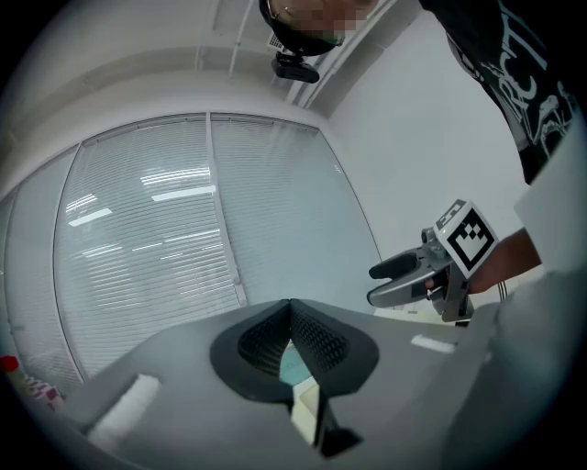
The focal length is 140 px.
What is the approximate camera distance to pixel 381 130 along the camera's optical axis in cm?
101.0

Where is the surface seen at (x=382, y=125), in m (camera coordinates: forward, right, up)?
(0.983, 0.861, 1.054)

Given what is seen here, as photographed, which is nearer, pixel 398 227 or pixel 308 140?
pixel 398 227

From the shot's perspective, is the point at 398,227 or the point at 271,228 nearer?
the point at 271,228

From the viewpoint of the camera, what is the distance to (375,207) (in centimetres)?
115.4

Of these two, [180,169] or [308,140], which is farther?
[308,140]

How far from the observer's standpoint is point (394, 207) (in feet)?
3.342

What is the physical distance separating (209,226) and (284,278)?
456mm

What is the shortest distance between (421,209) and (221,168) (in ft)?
4.768

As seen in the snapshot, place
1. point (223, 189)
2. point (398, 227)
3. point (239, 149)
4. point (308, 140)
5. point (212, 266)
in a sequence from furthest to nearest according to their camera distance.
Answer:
1. point (308, 140)
2. point (398, 227)
3. point (239, 149)
4. point (223, 189)
5. point (212, 266)

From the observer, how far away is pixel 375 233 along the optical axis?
1.168 metres

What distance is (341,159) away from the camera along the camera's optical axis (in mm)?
1267

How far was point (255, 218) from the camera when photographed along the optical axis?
28.53 inches

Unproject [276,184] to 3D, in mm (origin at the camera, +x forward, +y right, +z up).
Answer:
(848, -107, 318)

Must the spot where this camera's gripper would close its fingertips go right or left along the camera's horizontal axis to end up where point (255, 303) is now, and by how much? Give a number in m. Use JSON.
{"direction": "left", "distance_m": 0.186}

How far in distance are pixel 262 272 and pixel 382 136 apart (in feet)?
5.042

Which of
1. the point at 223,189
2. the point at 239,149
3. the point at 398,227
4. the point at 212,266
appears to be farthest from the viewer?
the point at 398,227

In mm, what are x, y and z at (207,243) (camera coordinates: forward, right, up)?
(579, -395, -41)

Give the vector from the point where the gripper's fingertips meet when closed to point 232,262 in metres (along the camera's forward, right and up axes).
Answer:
(0.493, -0.289, -0.077)

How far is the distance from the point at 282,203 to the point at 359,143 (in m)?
1.138

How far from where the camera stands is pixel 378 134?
40.86 inches

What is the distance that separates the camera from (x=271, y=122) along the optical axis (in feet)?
3.382

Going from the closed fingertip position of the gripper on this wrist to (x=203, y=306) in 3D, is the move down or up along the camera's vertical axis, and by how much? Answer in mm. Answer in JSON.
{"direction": "down", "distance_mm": 254}

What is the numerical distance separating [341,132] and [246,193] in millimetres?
1403

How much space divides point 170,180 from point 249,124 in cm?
76.8

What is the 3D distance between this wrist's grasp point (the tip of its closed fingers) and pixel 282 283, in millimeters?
611

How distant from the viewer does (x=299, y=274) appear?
737 mm
